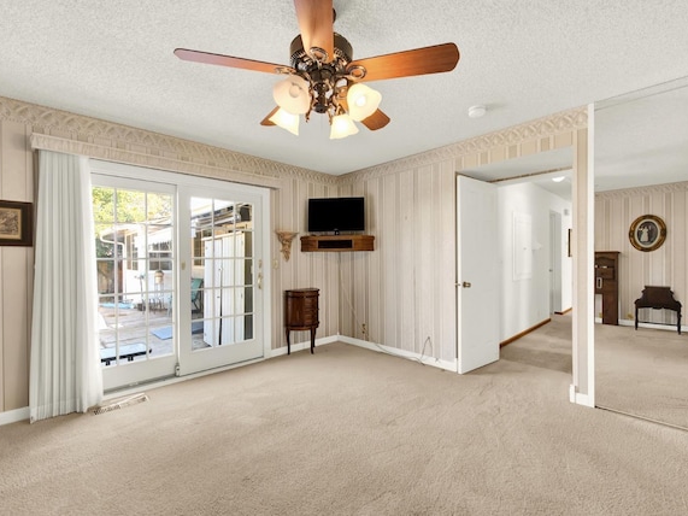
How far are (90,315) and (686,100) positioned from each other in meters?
5.03

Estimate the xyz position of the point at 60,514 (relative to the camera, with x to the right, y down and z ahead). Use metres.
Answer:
(-1.41, 1.28, 1.64)

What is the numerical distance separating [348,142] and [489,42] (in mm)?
1833

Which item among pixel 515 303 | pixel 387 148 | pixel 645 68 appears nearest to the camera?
pixel 645 68

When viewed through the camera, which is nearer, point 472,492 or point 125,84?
point 472,492

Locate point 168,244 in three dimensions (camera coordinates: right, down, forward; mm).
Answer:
(-1844, -145, 3438)

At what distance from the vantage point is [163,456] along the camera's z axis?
211cm

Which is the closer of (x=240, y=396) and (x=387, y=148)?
(x=240, y=396)

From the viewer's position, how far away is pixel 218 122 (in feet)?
9.74

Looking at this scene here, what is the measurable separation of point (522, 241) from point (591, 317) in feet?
8.54

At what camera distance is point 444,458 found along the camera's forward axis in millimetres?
2030

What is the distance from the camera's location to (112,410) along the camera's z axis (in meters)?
2.76

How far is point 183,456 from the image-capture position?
2104mm

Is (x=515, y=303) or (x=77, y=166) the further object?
(x=515, y=303)

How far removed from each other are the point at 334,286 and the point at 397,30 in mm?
3586

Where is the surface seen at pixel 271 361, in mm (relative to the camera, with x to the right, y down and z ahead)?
(-892, 1278, 4040)

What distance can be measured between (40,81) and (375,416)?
345cm

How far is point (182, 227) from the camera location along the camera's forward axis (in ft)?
11.4

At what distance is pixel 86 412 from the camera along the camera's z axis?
273 centimetres

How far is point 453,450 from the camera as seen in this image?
6.95 ft

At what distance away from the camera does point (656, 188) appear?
3008mm

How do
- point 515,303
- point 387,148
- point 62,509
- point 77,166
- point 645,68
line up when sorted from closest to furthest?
1. point 62,509
2. point 645,68
3. point 77,166
4. point 387,148
5. point 515,303

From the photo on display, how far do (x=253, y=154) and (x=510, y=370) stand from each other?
387 centimetres
